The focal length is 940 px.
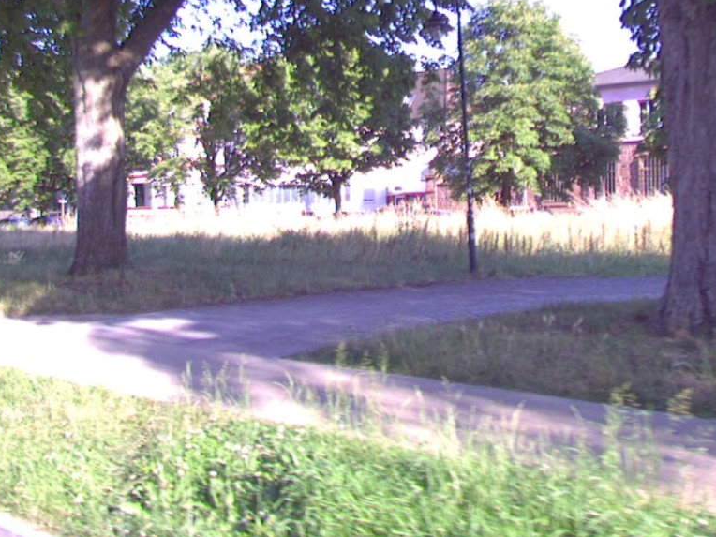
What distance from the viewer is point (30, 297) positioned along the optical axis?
528 inches

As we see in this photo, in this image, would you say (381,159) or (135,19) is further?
(381,159)

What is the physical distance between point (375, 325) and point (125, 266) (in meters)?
5.96

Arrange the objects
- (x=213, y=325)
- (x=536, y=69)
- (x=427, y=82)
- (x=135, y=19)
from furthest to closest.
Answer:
1. (x=536, y=69)
2. (x=427, y=82)
3. (x=135, y=19)
4. (x=213, y=325)

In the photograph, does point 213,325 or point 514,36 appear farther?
point 514,36

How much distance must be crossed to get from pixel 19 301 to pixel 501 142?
2661 cm

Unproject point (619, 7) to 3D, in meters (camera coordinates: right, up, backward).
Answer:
(3.41, 3.31, -11.87)

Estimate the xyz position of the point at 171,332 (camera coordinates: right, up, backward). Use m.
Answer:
(-2.00, -0.65, -10.24)

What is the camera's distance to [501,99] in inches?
1477

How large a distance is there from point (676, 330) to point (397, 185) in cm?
6399

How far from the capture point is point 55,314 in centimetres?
1265

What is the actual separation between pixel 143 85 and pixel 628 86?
119 ft

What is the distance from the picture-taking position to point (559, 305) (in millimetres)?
9627

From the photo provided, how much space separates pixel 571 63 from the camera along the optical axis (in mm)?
36650

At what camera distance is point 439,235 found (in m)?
21.5

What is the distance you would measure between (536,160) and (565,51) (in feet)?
15.1

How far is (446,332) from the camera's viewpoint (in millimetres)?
8630

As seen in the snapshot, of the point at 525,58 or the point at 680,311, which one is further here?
the point at 525,58

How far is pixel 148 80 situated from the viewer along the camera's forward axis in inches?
716

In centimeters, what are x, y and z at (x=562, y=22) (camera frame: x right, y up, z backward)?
(890, 1034, -3961)

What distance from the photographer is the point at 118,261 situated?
48.4 ft

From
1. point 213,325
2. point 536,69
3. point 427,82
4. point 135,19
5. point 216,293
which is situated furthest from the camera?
point 536,69

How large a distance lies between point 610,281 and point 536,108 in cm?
2586
